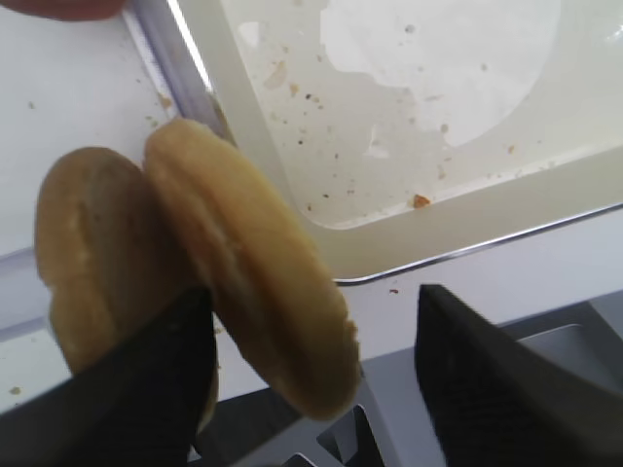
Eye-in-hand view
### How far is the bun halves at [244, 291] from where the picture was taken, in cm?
10.4 cm

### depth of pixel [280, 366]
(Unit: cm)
11.3 cm

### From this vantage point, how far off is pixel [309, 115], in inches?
6.7 in

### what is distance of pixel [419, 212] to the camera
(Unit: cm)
18.6 cm

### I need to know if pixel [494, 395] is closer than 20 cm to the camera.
yes

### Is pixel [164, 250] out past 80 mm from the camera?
yes

